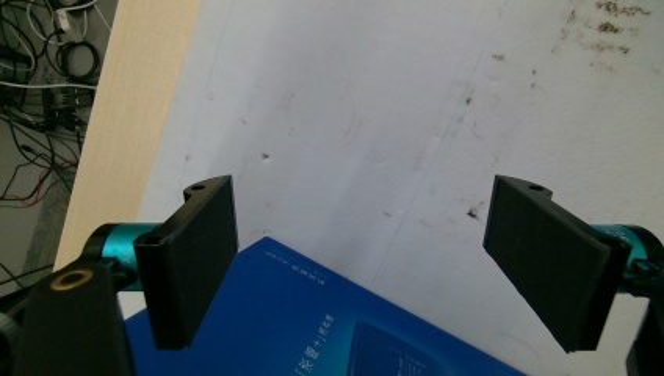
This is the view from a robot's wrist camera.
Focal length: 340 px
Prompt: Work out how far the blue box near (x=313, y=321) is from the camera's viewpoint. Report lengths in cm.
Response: 19.1

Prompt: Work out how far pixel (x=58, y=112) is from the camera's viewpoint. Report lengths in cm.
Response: 113.4

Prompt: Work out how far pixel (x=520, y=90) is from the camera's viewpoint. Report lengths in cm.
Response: 21.6

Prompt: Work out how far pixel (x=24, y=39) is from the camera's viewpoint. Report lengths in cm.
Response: 112.2

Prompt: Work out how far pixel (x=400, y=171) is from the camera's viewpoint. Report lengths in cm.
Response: 24.1

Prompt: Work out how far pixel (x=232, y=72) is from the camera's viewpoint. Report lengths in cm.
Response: 26.1

